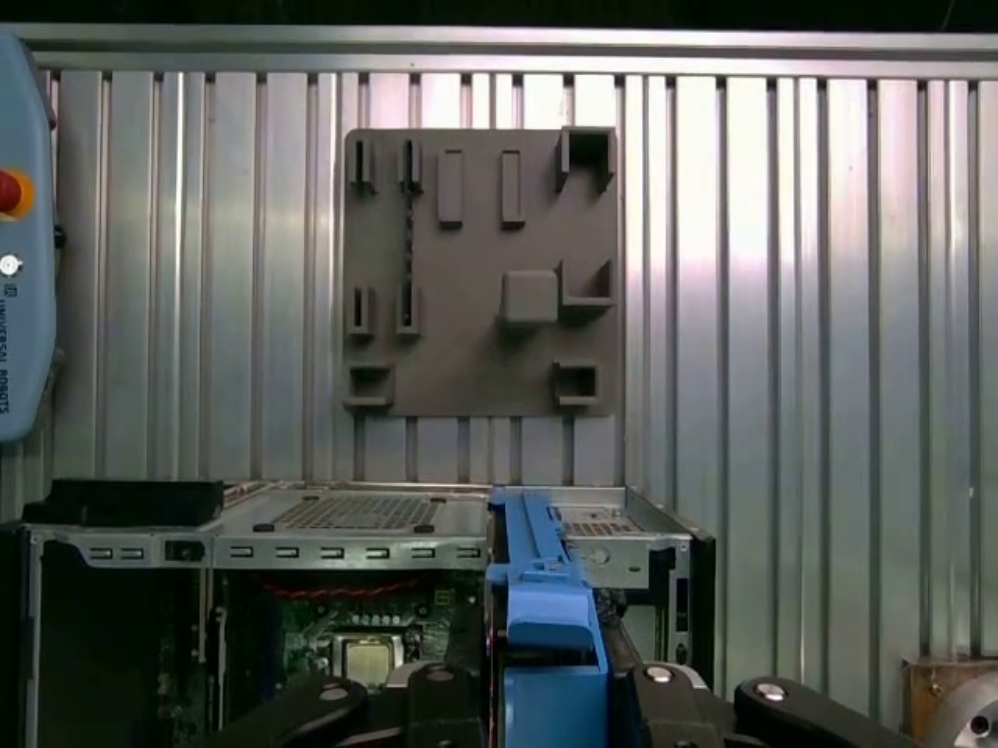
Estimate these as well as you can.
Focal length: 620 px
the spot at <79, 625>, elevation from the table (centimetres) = 12.7
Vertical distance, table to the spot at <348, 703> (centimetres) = 36.8
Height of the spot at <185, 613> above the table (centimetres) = 1.8
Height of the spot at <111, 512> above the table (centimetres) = 15.0
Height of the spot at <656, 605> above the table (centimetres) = 15.9
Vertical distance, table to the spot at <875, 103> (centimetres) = 0.0
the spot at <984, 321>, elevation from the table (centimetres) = 0.0
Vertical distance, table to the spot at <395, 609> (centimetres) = 1.8
